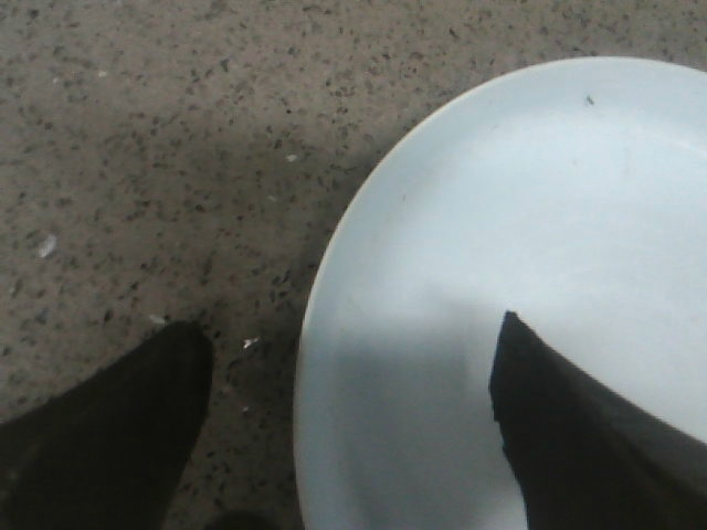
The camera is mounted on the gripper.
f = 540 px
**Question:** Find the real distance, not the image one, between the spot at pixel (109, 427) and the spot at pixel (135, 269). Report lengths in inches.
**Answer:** That's roughly 2.8in.

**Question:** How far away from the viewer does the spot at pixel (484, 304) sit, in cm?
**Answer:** It's about 15.5cm away.

